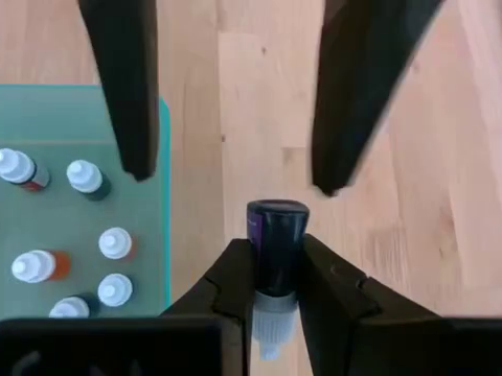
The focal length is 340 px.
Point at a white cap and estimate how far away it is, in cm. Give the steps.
Pixel: (114, 291)
Edges: (97, 290), (132, 290)
Apparent size = 132 - 97 = 35 px
Real size ≈ 1.9 cm
Depth = focal length × real size / apparent size = 340 × 1.9 / 35 = 18.5 cm
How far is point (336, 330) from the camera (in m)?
0.067
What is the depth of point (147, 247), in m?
0.226
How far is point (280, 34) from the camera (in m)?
0.278
